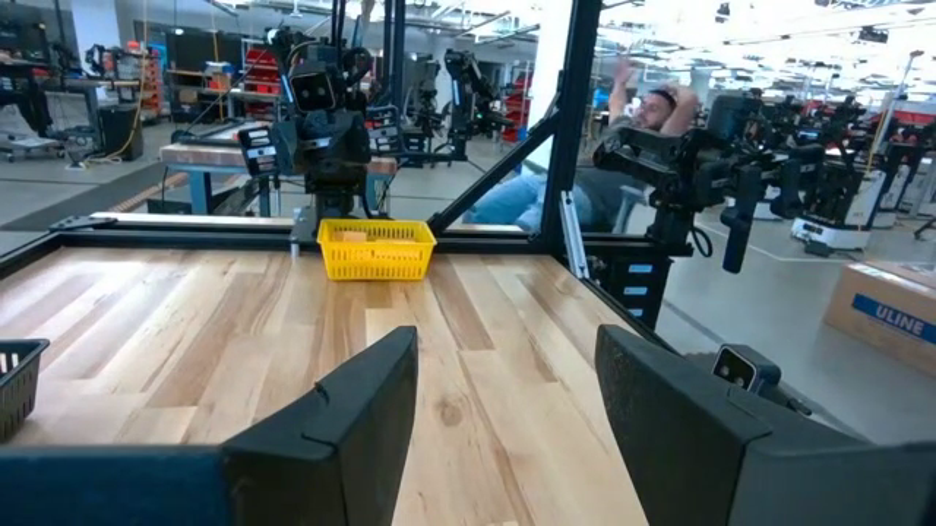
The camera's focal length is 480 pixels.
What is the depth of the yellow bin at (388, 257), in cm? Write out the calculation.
True span ≈ 14.1 cm
Opposite edges: (322, 249), (432, 249)
Apparent span = 432 − 322 = 110 px
Distance = focal length × true span / apparent span = 480 × 14.1 / 110 = 61.5 cm
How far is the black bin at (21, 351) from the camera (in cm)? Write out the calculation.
True span ≈ 5.8 cm
Opposite edges: (24, 341), (24, 421)
Apparent span = 421 − 341 = 80 px
Distance = focal length × true span / apparent span = 480 × 5.8 / 80 = 34.8 cm
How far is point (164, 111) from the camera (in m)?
3.962
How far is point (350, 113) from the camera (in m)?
0.543
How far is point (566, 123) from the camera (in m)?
0.738
